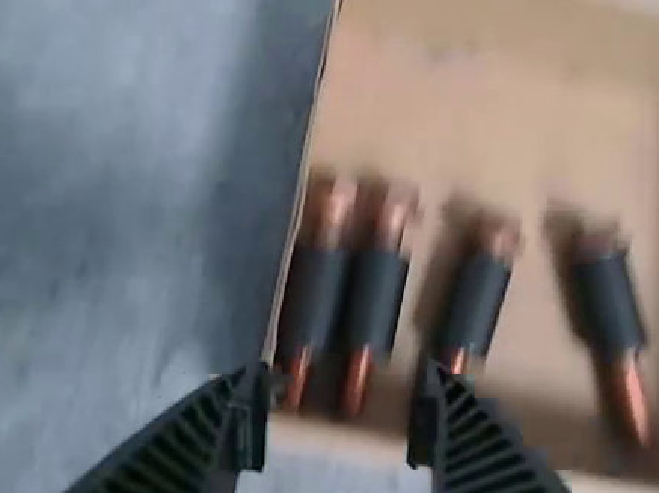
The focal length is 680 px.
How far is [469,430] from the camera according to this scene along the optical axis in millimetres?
109

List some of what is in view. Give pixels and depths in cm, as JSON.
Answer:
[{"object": "cardboard box", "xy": [518, 42], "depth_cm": 23.6}]

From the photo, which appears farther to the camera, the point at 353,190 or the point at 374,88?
the point at 374,88

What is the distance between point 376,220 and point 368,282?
0.023 metres

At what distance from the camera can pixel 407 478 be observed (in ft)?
0.713

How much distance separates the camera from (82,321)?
8.47 inches

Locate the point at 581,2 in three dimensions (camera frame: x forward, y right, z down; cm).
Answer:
(21.2, 7.8, -7.5)

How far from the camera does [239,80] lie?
242 millimetres

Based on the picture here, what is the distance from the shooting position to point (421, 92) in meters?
0.250

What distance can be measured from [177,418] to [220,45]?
0.561ft

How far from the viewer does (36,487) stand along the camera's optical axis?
0.664 feet

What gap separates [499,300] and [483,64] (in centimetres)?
8.9

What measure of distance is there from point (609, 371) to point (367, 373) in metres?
0.086

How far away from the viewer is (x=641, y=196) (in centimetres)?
25.1

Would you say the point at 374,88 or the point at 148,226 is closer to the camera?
the point at 148,226

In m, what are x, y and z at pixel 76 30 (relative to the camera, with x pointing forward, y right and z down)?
(0.238, -0.088, -0.075)

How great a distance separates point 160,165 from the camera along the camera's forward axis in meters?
0.231
